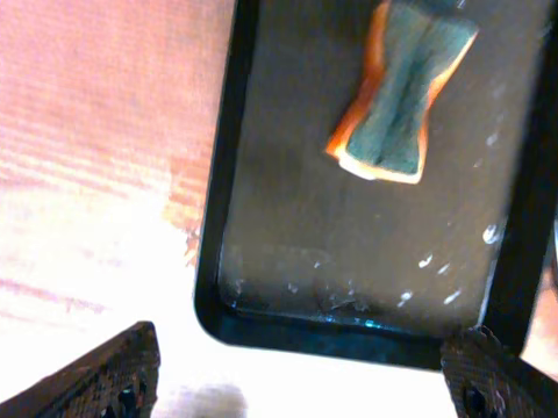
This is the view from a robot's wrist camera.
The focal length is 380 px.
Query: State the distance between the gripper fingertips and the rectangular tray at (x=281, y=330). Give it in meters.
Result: Distance is 0.137 meters.
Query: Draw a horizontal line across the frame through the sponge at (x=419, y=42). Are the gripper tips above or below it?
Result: In the frame, the gripper tips are below the sponge at (x=419, y=42).
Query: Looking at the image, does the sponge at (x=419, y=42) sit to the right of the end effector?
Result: Yes
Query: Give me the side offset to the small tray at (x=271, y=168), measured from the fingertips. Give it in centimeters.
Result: Just about 1.8 centimeters to the left.
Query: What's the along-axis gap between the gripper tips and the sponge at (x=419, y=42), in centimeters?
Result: About 14.3 centimeters.
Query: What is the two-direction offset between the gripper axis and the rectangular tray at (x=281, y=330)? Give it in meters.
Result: It's 0.012 meters to the left and 0.093 meters down in the gripper's frame.
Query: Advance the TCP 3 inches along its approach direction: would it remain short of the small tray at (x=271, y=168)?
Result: Yes
